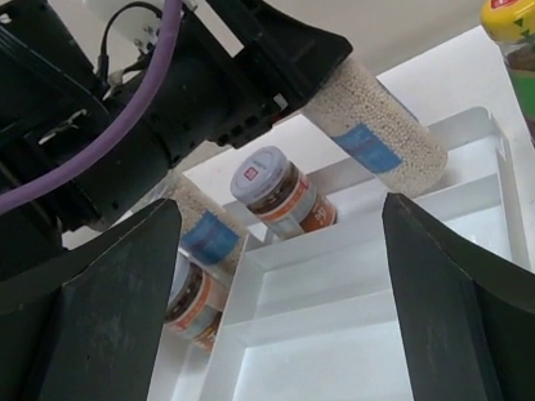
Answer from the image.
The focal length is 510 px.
**Question:** what's the forward distance to the red-label jar near (276, 192) from the fingertips along the gripper's axis
Use centimeters.
**Answer:** 17.9 centimetres

**Question:** I'm aiming for the red-label jar near (276, 192): left or right from here?
**Answer:** left

**Question:** how far do I still have to push forward to be even with the grey-lidded jar near (379, 137)
Use centimeters.
**Answer:** 16.6 centimetres

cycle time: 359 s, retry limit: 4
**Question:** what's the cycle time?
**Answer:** 359 s

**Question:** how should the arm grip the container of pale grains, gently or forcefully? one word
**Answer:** Gently

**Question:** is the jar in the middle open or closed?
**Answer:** It's closed, with its lid on.

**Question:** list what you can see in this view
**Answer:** Two dark jars with orange-red labels, two clear containers of pale grains with blue labels, a white divided tray or shelf, a black robot arm with a purple cable, black gripper fingers, and part of a yellow-topped container.

